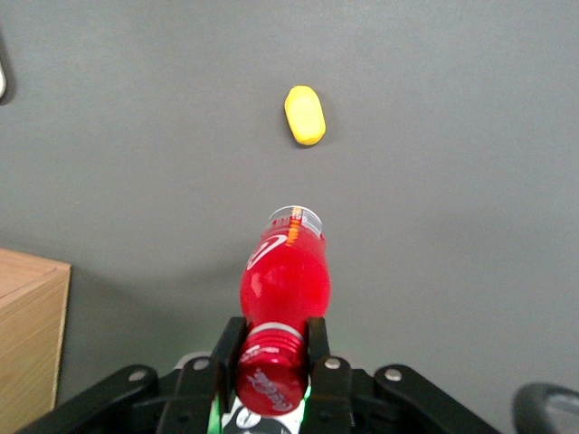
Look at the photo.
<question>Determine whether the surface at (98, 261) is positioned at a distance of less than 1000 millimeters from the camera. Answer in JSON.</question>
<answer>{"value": true}</answer>
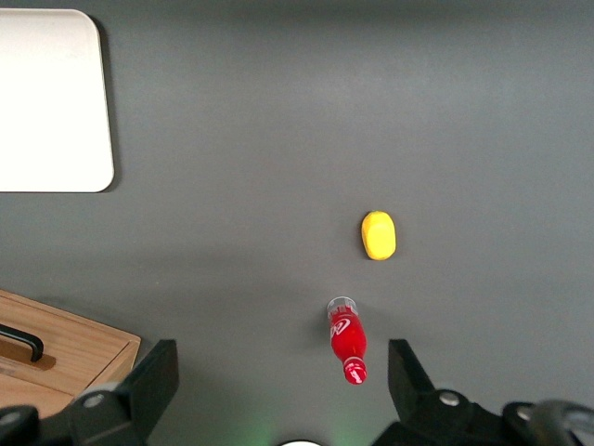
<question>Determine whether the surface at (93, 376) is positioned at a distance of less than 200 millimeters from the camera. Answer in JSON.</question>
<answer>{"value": false}</answer>
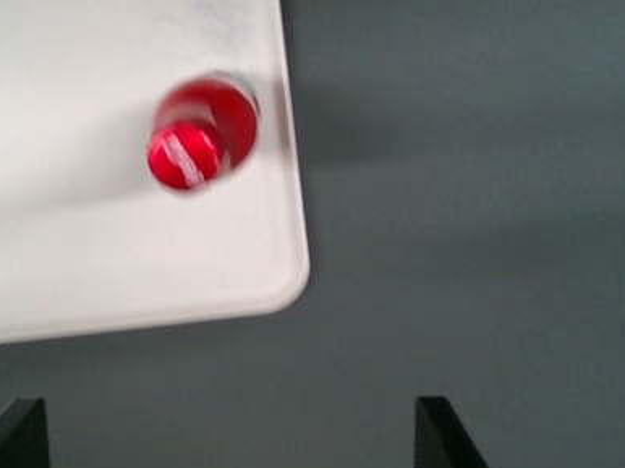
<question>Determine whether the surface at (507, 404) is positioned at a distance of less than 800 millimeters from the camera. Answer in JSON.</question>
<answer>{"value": true}</answer>
